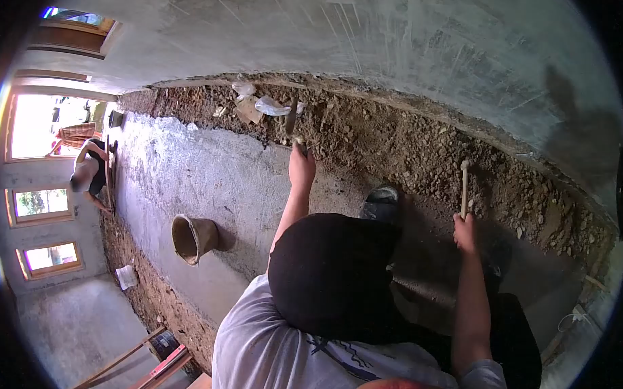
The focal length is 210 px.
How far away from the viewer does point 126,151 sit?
1.475 metres

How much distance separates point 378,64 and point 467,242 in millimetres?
517

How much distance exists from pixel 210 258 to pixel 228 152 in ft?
1.866

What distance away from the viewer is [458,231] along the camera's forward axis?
1.618 feet

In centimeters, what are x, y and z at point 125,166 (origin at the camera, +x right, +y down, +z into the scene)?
(-188.3, -27.6, 147.8)

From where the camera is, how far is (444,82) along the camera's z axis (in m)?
0.347

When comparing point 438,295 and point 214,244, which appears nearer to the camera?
point 438,295

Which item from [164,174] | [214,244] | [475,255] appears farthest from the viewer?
[164,174]

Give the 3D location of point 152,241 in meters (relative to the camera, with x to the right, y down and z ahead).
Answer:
(-1.270, 0.374, 1.281)

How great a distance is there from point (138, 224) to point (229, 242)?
124.3cm

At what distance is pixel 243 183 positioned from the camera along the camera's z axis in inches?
34.88

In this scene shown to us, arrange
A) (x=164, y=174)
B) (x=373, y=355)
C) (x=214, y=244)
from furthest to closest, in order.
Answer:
1. (x=164, y=174)
2. (x=214, y=244)
3. (x=373, y=355)

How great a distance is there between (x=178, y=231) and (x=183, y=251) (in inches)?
4.57

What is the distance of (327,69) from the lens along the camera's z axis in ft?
1.690

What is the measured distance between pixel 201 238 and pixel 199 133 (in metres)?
0.567

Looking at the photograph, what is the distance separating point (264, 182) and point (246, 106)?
0.366m

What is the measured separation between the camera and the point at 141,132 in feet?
4.299

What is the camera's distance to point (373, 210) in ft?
2.063

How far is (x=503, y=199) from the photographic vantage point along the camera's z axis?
508 mm

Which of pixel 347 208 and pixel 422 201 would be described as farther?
pixel 347 208

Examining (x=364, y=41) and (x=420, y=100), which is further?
(x=420, y=100)

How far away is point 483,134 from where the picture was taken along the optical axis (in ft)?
1.625

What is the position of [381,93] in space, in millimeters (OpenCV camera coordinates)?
(222, -325, 589)
